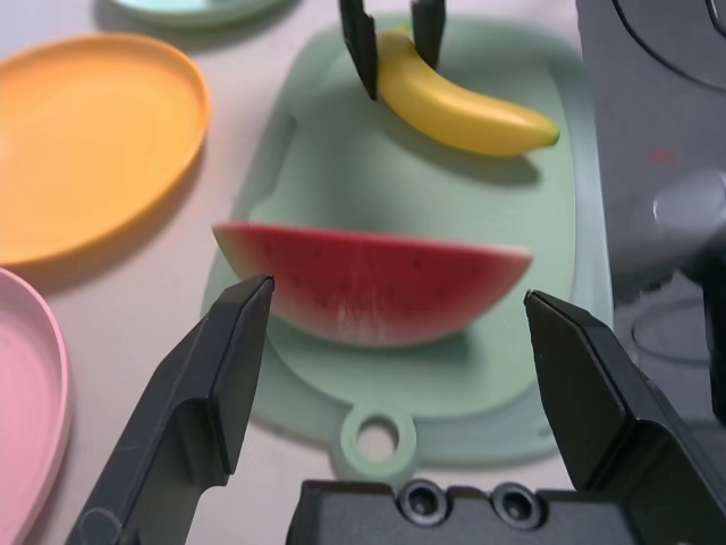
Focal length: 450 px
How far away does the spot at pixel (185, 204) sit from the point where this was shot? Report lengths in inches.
10.5 in
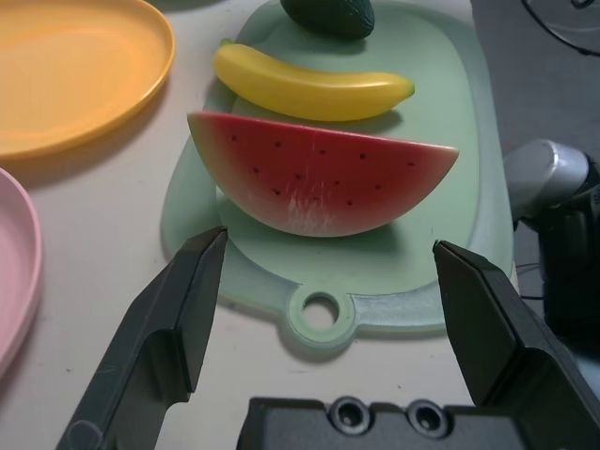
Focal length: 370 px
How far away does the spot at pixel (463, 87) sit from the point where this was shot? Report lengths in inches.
11.3 in
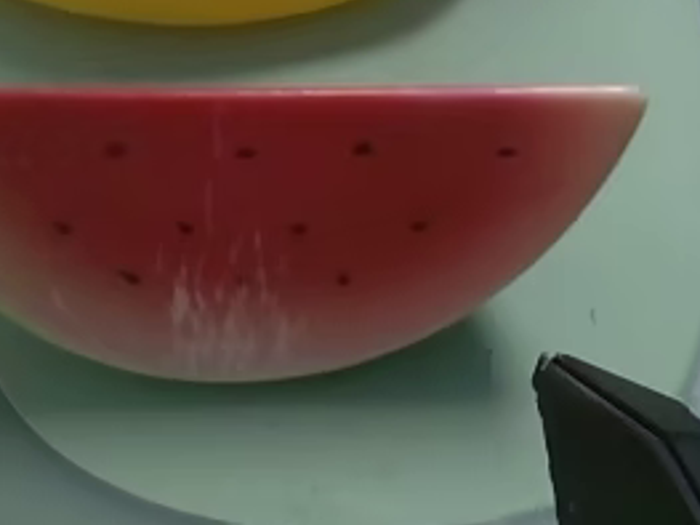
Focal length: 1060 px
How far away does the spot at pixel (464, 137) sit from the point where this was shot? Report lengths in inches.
6.6 in
